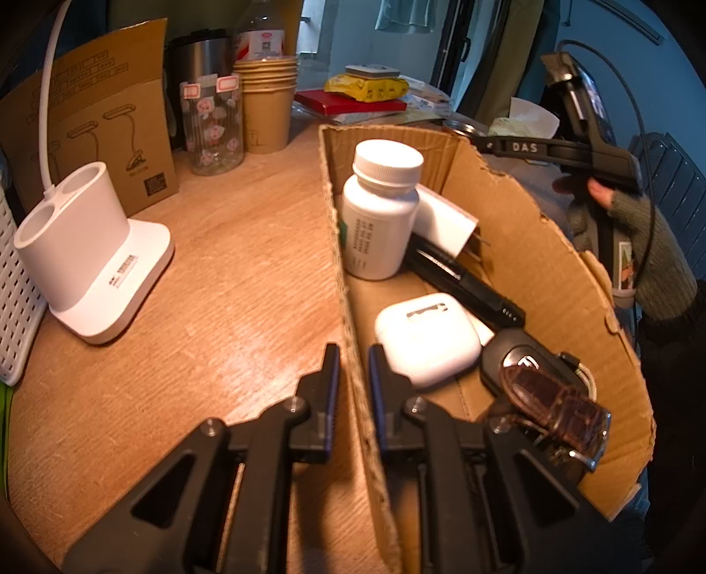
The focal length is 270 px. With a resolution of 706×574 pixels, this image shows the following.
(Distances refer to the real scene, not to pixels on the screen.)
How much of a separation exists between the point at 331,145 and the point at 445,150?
0.099m

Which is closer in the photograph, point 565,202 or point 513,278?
point 513,278

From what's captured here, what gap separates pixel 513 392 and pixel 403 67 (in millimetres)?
2406

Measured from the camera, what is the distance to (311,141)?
31.5 centimetres

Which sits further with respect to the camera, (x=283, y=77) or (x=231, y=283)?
(x=283, y=77)

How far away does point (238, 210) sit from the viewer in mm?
206

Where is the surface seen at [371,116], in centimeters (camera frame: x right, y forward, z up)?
(3.5, 38.4, 27.6)

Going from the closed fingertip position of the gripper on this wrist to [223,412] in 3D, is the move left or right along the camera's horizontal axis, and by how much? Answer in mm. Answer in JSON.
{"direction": "left", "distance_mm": 60}

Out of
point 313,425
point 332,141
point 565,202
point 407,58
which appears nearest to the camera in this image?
point 313,425

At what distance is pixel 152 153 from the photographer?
170 millimetres

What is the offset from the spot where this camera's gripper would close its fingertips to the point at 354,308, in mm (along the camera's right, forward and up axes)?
(2, 25, 21)

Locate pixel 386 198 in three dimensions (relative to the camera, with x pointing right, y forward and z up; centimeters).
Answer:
(1.7, 12.7, 4.2)

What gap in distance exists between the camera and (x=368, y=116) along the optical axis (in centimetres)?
38.0

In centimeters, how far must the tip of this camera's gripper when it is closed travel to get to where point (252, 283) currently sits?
7.6

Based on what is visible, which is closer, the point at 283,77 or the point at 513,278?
the point at 513,278

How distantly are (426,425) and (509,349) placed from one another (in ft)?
0.257

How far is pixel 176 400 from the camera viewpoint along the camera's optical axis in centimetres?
10.6

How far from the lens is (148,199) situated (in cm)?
19.4

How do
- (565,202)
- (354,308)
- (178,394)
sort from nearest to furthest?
(178,394), (354,308), (565,202)

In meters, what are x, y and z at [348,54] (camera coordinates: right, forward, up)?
(-0.015, 1.713, 1.984)

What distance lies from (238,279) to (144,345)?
7.4 centimetres

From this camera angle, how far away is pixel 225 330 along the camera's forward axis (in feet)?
0.448

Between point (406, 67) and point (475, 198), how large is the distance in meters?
2.231

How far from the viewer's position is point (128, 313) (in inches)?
4.81

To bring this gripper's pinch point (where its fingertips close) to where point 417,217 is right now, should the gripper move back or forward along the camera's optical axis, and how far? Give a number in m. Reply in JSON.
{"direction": "forward", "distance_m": 0.037}

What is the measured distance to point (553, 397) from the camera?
0.200 ft

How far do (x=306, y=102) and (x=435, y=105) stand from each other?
0.939 feet
